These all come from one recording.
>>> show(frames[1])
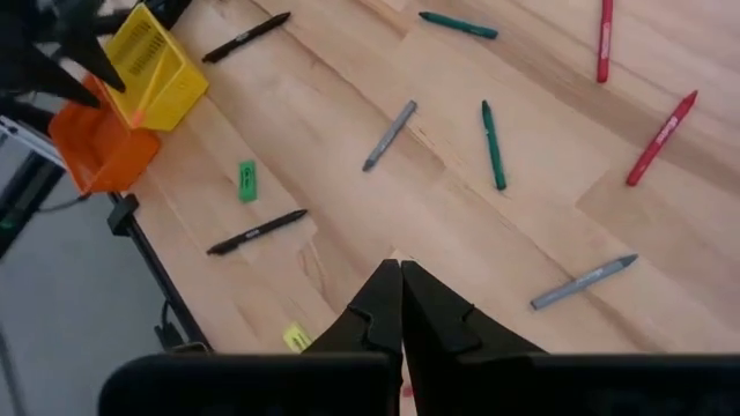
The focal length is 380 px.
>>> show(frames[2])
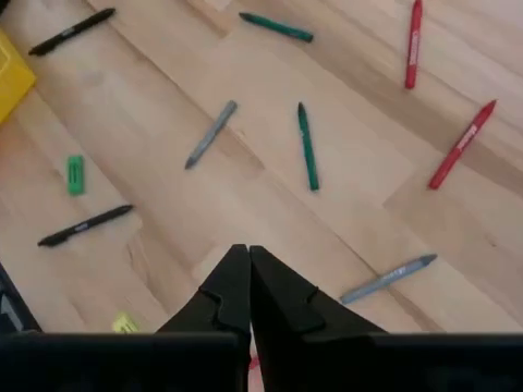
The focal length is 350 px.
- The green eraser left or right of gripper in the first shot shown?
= left
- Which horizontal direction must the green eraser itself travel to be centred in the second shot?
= right
